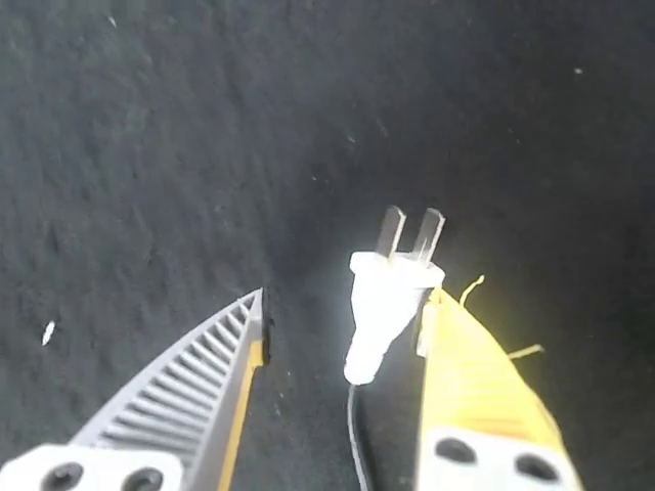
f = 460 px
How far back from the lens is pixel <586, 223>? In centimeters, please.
11.3 centimetres
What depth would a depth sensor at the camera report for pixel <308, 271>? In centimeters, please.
12.1 centimetres
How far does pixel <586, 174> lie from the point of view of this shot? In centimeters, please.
11.1 centimetres
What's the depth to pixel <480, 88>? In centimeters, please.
11.0 centimetres
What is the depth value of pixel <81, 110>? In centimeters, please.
12.0 centimetres
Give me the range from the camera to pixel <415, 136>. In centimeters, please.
11.3 centimetres
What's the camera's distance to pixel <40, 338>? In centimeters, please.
13.3 centimetres
